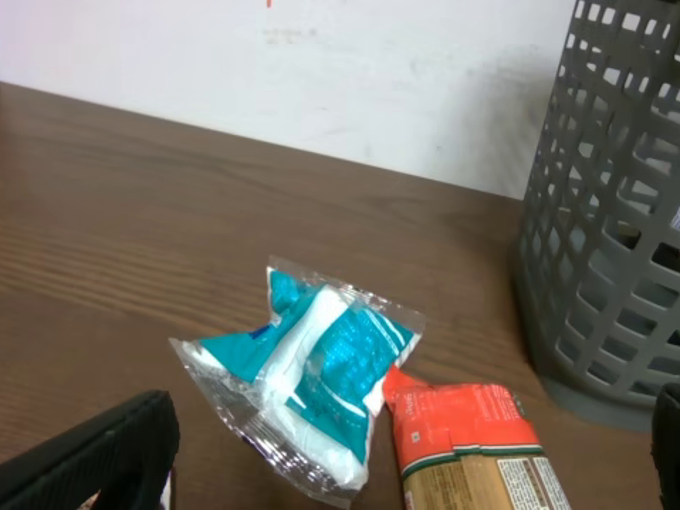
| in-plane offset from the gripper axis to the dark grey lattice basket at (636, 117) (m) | 0.121 to the right and 0.033 up |
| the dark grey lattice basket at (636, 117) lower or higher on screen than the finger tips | higher |
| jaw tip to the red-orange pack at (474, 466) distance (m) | 0.160 |
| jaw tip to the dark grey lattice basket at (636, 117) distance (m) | 0.208 |
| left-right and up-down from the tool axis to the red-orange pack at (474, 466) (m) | 0.041 to the right and 0.126 down |
